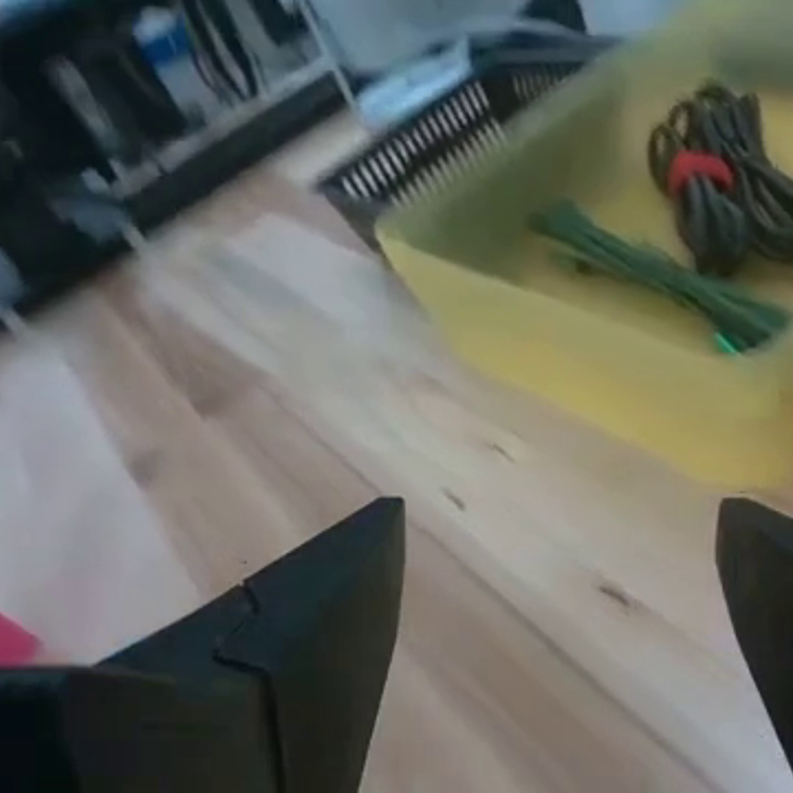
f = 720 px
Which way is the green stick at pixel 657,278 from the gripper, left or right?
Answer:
Right.
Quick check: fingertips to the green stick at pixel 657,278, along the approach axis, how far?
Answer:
About 0.201 m.
